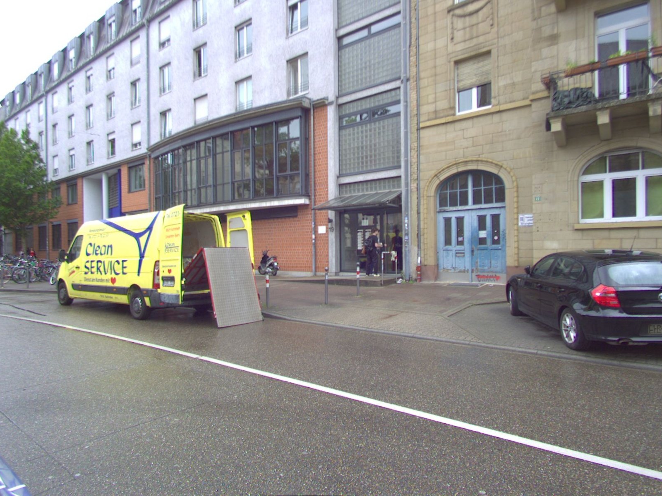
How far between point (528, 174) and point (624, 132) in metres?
2.45

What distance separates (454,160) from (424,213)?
1974 millimetres

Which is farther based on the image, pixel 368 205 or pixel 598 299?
pixel 368 205

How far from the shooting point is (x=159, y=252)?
29.0 ft

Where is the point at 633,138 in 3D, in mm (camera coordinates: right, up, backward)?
(7640, 2692, -10849)

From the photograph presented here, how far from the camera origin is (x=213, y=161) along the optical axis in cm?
2034

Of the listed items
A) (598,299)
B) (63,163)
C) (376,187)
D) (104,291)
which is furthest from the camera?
(63,163)

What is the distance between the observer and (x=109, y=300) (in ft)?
32.9

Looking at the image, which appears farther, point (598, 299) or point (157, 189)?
point (157, 189)

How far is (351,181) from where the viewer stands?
16.8m

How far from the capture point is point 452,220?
1436 centimetres

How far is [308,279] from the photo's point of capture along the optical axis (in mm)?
16331

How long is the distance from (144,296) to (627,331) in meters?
8.77

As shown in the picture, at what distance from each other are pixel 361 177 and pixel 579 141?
7.42 meters

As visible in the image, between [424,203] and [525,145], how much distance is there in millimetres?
3522

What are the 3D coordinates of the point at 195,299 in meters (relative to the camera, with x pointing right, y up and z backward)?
(-3.17, -1.16, -9.48)

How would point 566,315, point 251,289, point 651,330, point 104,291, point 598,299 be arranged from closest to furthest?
point 651,330, point 598,299, point 566,315, point 251,289, point 104,291

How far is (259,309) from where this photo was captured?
359 inches

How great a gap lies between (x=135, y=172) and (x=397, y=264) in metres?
21.6

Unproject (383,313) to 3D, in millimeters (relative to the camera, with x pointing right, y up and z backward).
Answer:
(1168, -1438, -9318)

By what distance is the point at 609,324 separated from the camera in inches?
226

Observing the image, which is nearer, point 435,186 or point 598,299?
point 598,299

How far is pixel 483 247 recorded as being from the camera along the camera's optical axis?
45.1ft
